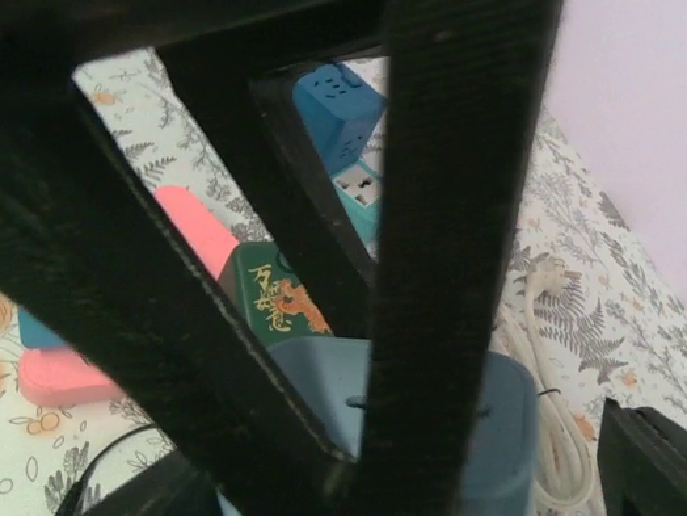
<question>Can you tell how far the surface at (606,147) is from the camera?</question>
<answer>61.1cm</answer>
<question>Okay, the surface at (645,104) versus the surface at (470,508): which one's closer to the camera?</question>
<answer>The surface at (470,508)</answer>
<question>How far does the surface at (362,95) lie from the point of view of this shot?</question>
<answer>40.7cm</answer>
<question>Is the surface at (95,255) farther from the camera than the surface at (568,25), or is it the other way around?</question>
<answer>The surface at (568,25)</answer>
